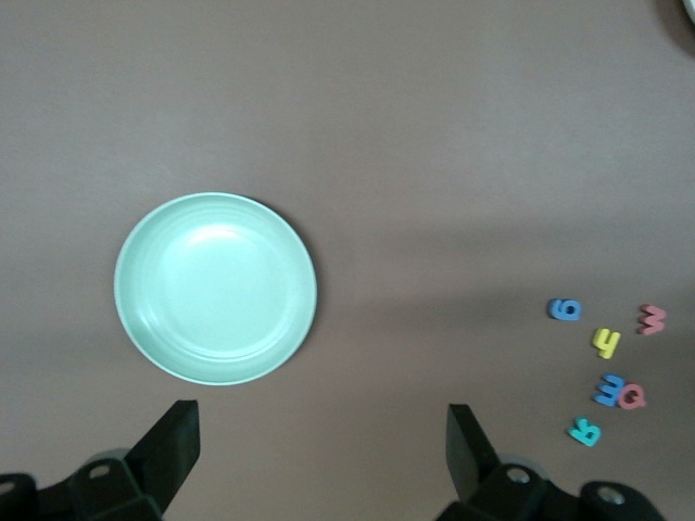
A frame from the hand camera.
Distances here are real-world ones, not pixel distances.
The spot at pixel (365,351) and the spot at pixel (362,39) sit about 0.33 m from each other.
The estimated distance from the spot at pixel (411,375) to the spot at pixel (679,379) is 0.33 m.
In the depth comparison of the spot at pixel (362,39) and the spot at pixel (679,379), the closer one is the spot at pixel (362,39).
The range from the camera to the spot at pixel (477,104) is 0.44 m.
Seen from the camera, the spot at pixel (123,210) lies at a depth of 0.43 m.
